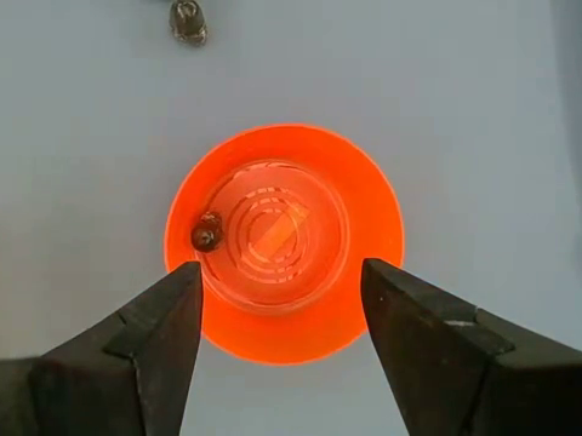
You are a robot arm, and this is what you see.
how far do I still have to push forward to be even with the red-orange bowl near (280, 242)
Approx. 11.6 centimetres

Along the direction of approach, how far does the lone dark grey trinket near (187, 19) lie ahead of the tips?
Approx. 13.4 centimetres

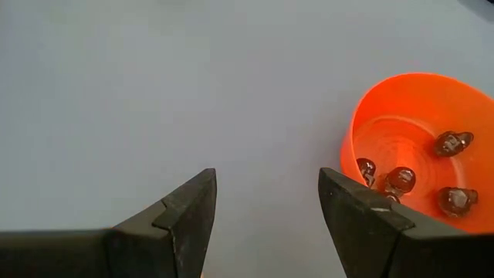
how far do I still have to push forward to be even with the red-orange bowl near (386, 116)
Approx. 10.6 centimetres

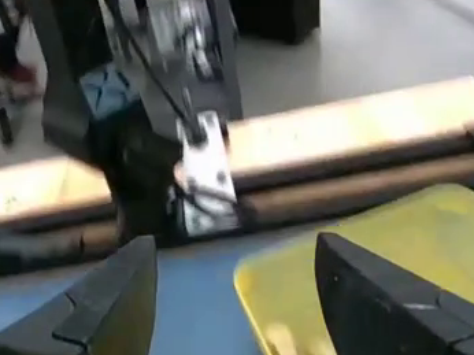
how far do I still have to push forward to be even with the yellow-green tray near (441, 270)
Approx. 20.5 centimetres

